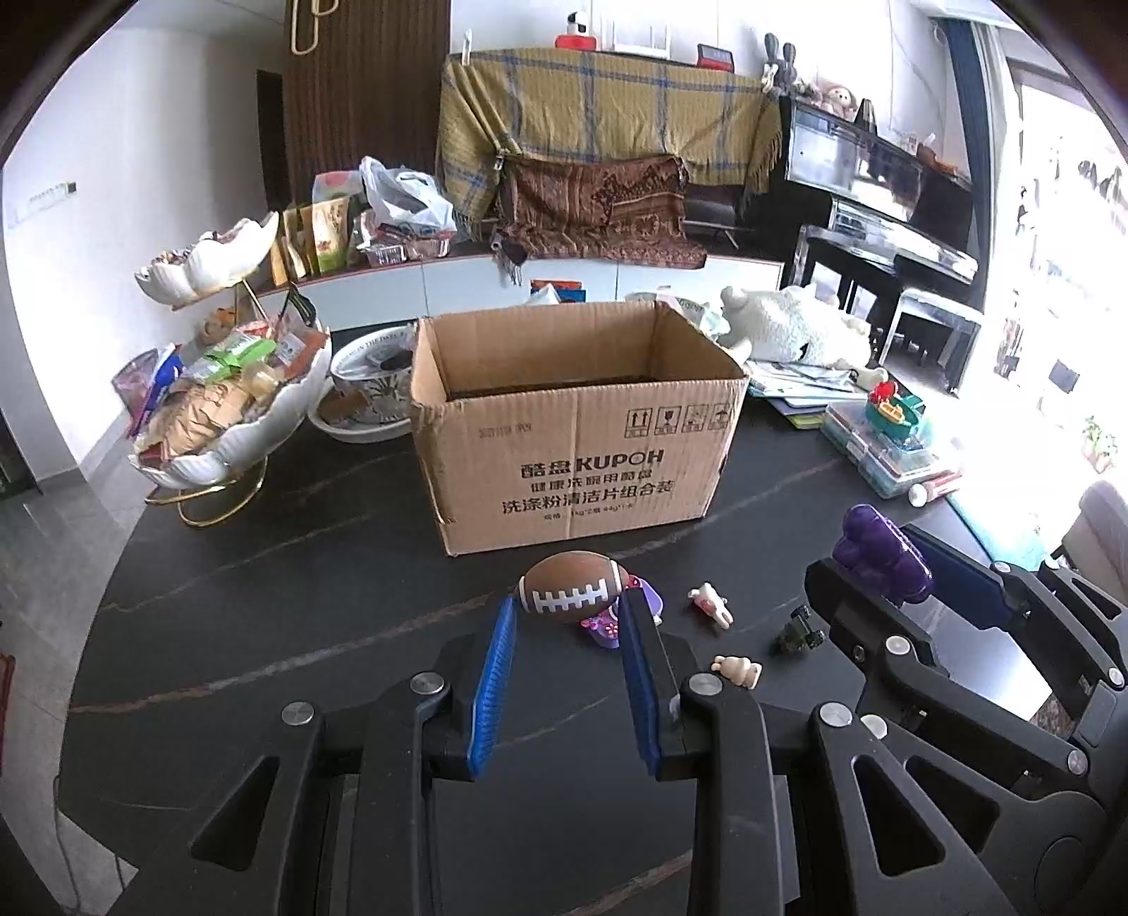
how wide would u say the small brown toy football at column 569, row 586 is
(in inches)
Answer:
0.8 inches.
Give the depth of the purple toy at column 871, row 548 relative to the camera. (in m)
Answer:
0.107 meters.
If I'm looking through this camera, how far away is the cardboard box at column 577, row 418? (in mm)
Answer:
276 millimeters.
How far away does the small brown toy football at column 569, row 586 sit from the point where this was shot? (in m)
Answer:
0.116 meters.
